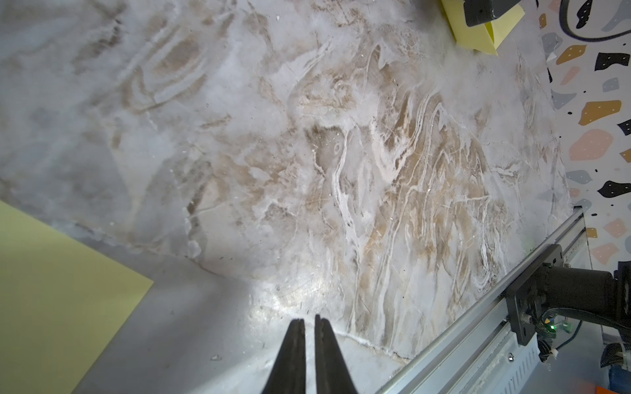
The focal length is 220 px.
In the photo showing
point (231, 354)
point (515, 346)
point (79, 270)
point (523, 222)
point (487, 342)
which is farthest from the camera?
point (523, 222)

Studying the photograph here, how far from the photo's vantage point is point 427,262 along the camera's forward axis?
0.691 ft

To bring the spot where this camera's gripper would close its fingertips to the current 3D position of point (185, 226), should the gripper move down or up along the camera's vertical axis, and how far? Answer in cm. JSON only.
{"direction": "up", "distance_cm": 3.9}

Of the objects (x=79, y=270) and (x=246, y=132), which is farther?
(x=246, y=132)

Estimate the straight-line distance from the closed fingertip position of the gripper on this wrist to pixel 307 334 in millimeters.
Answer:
58

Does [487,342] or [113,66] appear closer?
[113,66]

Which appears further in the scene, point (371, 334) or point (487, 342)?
point (487, 342)

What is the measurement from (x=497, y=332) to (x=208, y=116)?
1.222 feet

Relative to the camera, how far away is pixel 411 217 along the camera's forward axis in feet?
0.667

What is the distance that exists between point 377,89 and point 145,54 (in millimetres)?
165

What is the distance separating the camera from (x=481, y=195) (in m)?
0.271

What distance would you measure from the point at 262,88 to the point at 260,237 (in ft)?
0.292

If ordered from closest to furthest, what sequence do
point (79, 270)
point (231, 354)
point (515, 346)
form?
point (79, 270), point (231, 354), point (515, 346)

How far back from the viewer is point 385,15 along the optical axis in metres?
0.207

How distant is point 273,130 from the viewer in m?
0.143

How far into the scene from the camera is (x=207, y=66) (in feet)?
0.413

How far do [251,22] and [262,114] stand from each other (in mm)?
56

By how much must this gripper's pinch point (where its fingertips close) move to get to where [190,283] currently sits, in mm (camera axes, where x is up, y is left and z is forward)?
(11, 63, 19)

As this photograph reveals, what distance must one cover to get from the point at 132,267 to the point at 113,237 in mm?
15

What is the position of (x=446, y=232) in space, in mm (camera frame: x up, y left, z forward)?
(-30, -140, 229)

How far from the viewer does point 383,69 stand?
199mm

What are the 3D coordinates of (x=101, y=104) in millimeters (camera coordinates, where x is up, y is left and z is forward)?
(42, 97, 102)

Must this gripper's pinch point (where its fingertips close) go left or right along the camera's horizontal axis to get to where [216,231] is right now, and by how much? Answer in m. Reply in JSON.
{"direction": "left", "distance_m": 0.053}

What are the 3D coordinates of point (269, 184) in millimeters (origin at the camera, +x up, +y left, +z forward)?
(10, 27, 139)

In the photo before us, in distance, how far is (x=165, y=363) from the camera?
0.106 meters

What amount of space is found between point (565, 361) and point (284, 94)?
1.871ft

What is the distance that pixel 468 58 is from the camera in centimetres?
28.0
